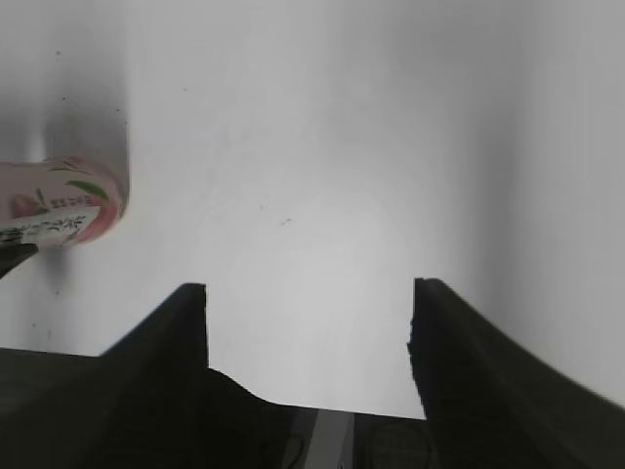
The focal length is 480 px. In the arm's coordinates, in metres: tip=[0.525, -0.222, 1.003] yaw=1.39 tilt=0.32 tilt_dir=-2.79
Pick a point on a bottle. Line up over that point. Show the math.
Bottle: pixel (60, 202)
Where the gripper would land: (356, 207)
Gap right in the image: about -0.174 m
Gap up in the image: about 0.008 m
Image right, in the arm's axes = (cos(yaw), sin(yaw)) = (cos(1.39), sin(1.39)) = (0.180, 0.984)
Image up, in the arm's axes = (-sin(yaw), cos(yaw)) = (-0.984, 0.180)
Move = gap right * image right + gap up * image up = -0.174 * (0.180, 0.984) + 0.008 * (-0.984, 0.180) = (-0.039, -0.170) m
Goal = tip + move = (0.525, -0.222) + (-0.039, -0.170) = (0.486, -0.392) m
Distance to move = sqrt((-0.039)^2 + (-0.170)^2) = 0.174 m
Already lined up (within 0.02 m)? 0.174 >= 0.02, so no
